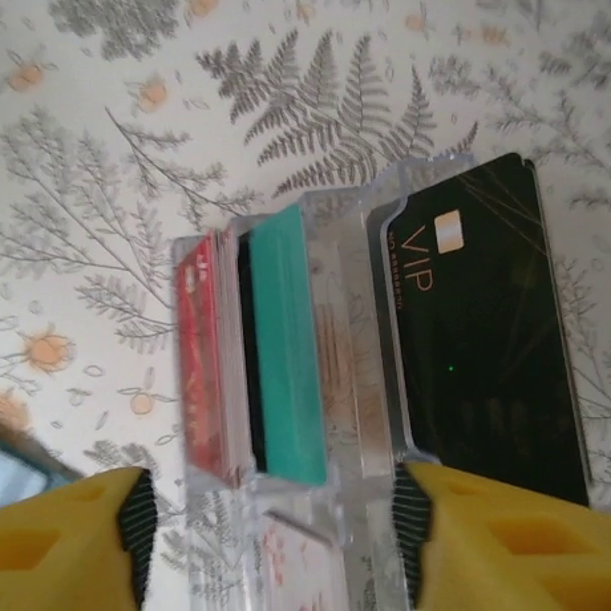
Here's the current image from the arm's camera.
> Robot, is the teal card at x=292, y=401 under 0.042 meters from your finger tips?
No
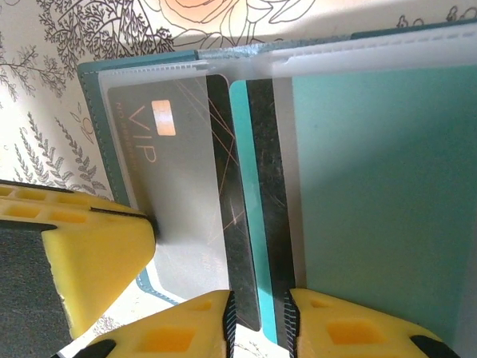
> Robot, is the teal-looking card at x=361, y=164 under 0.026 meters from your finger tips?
No
